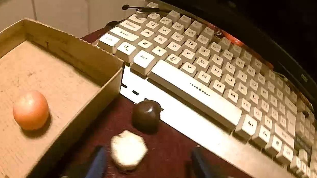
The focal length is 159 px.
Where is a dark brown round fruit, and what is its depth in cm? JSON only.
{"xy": [145, 116], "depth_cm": 12.9}
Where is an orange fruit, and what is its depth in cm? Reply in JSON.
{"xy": [31, 110], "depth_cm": 9.5}
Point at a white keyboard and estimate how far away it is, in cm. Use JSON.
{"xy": [215, 87], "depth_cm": 15.0}
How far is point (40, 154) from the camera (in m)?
0.101
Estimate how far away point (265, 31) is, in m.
0.162
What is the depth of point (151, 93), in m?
0.157
